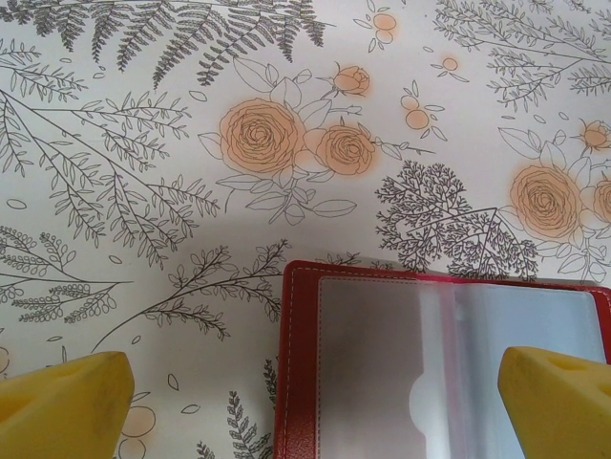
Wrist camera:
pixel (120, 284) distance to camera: 151 mm
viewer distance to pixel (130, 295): 150 mm
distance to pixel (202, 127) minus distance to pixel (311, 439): 39 mm
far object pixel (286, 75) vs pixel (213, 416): pixel (286, 75)
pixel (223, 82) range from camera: 181 mm
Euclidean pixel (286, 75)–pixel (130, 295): 127 mm
